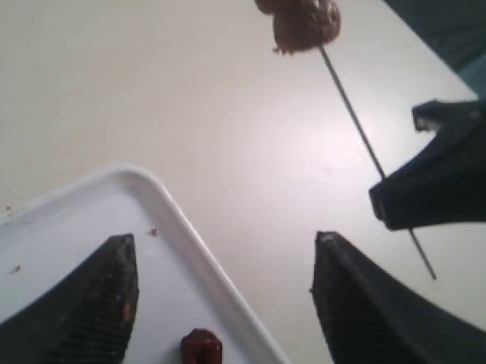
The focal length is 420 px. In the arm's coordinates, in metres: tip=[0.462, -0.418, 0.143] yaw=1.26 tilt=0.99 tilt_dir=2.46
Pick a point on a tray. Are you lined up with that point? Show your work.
Tray: at (16, 253)
Going straight down, the gripper lands at: (85, 332)
Offset right in the picture ≈ -0.045 m
Offset up in the picture ≈ 0.039 m
Picture right, in the arm's axes = (cos(yaw), sin(yaw)) = (cos(1.26), sin(1.26)) = (0.306, 0.952)
Picture up, in the arm's axes = (-sin(yaw), cos(yaw)) = (-0.952, 0.306)
Move = offset right * picture right + offset up * picture up = -0.045 * (0.306, 0.952) + 0.039 * (-0.952, 0.306) = (-0.051, -0.031) m
Goal = tip + move = (0.462, -0.418) + (-0.051, -0.031) = (0.411, -0.449) m
Length of the move = sqrt((-0.051)^2 + (-0.031)^2) = 0.060 m
Lined up (within 0.02 m)? 0.060 >= 0.02, so no
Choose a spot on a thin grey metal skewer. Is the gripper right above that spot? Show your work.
Thin grey metal skewer: at (359, 128)
Going straight down, the gripper lands at: (85, 332)
Offset right in the picture ≈ 0.262 m
Offset up in the picture ≈ 0.225 m
Picture right, in the arm's axes = (cos(yaw), sin(yaw)) = (cos(1.26), sin(1.26)) = (0.306, 0.952)
Picture up, in the arm's axes = (-sin(yaw), cos(yaw)) = (-0.952, 0.306)
Move = offset right * picture right + offset up * picture up = 0.262 * (0.306, 0.952) + 0.225 * (-0.952, 0.306) = (-0.134, 0.318) m
Goal = tip + move = (0.462, -0.418) + (-0.134, 0.318) = (0.328, -0.100) m
Length of the move = sqrt((-0.134)^2 + 0.318^2) = 0.345 m
Lined up (within 0.02 m)? 0.345 >= 0.02, so no
